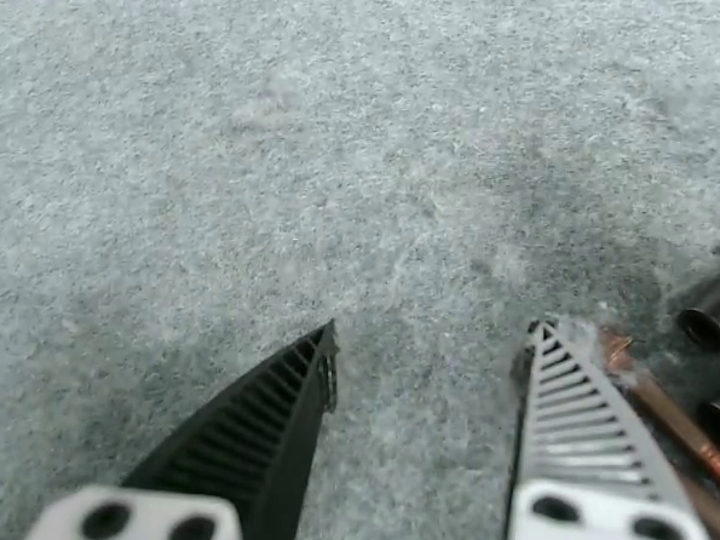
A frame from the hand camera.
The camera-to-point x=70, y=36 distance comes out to 342 millimetres.
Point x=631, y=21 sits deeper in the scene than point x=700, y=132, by 45 millimetres.
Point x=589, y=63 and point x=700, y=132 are 63 millimetres apart.
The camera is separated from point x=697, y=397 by 180 millimetres.
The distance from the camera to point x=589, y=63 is 271 millimetres.
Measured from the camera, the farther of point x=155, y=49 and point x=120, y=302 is point x=155, y=49.
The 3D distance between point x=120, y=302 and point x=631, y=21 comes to 286 millimetres.
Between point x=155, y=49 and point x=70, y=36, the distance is 66 millimetres.
